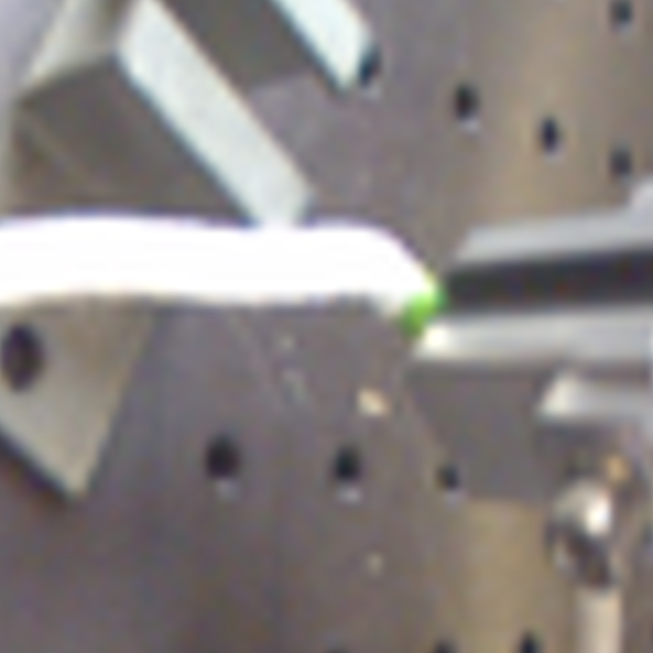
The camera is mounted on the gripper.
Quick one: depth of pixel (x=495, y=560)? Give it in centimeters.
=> 21.1 cm
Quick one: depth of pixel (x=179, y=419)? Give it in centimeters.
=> 16.5 cm
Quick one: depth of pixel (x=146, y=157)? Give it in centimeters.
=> 13.8 cm
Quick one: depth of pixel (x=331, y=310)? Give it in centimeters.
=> 18.5 cm
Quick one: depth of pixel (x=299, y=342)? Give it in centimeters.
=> 18.0 cm
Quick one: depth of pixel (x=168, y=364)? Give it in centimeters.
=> 16.4 cm
